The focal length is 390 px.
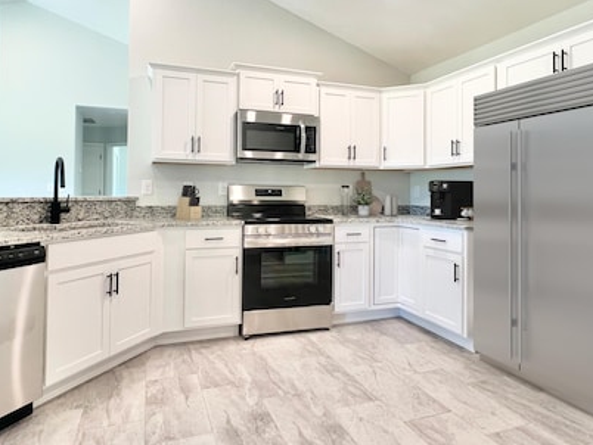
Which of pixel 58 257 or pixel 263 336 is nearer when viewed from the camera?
pixel 58 257

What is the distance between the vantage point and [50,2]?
4618 millimetres

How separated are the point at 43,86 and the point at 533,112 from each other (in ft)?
18.7

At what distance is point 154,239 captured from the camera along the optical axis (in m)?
2.84

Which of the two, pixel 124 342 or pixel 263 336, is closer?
pixel 124 342

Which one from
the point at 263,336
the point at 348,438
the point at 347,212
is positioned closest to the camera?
the point at 348,438

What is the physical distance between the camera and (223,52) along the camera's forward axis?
11.7 feet

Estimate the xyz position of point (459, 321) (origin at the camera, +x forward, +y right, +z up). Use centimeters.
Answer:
(306, 122, -73)

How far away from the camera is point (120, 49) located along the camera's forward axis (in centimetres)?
534

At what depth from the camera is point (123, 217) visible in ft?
10.4

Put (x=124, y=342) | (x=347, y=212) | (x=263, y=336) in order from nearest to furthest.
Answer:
1. (x=124, y=342)
2. (x=263, y=336)
3. (x=347, y=212)

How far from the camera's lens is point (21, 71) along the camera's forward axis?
193 inches

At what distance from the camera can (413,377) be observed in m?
2.64

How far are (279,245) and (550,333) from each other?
186 centimetres

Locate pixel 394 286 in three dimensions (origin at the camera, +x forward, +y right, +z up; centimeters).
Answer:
(366, 88, -56)

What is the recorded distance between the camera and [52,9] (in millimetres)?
4862

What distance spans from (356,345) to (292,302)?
1.94 feet

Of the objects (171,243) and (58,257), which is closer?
(58,257)

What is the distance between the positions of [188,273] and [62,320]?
97 centimetres

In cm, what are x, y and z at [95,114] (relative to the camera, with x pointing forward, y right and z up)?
(553, -304, 164)

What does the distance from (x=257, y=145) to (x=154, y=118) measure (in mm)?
879

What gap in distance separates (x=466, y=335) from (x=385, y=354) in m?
0.62

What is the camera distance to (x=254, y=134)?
3273 millimetres
